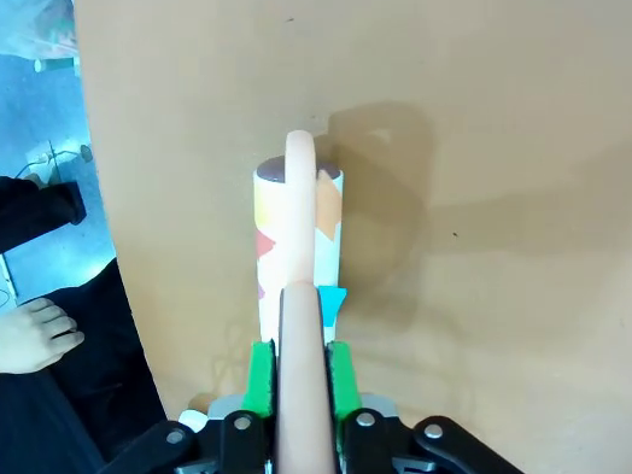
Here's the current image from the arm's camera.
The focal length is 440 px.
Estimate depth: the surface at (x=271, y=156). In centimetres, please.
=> Approximately 24.3 cm.
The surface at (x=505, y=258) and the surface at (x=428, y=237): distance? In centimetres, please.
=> Approximately 4.1 cm.
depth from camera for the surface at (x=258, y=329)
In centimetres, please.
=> Approximately 30.4 cm.
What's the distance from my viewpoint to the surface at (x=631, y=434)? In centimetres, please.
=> Approximately 20.2 cm.
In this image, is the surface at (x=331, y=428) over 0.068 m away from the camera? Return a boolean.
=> True
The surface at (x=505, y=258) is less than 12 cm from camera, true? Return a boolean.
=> False
